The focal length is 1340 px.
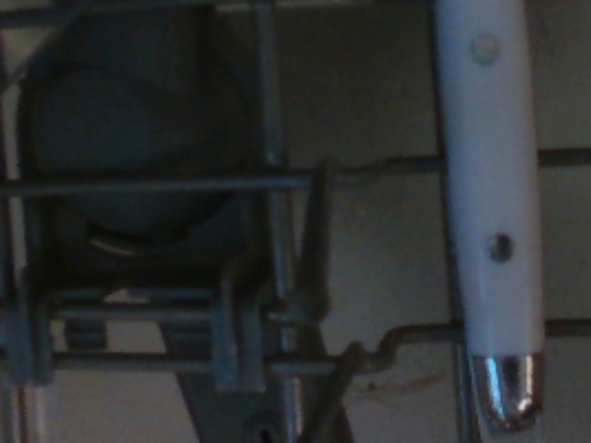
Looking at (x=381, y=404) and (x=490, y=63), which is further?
(x=381, y=404)

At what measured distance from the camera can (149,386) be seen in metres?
0.63

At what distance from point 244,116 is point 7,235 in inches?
1.93

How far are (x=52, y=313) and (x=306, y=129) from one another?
37.8 cm

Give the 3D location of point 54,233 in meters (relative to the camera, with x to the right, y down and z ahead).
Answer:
(-0.046, 0.002, 0.259)

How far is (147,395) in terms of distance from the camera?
0.63 meters

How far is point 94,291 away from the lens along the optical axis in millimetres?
252

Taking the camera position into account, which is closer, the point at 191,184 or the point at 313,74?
the point at 191,184

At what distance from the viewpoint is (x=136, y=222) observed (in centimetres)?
25.6

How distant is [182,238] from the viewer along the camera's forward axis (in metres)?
0.26

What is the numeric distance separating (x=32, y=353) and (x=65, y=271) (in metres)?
0.02

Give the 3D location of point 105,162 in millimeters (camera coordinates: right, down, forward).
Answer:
(-34, -11, 245)

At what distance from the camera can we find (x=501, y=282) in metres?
0.23

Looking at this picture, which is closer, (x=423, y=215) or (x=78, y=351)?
(x=78, y=351)

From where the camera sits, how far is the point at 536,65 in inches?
24.39

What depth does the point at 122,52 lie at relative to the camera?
0.791 feet

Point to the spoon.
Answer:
(490, 162)

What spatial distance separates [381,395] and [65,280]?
404 millimetres
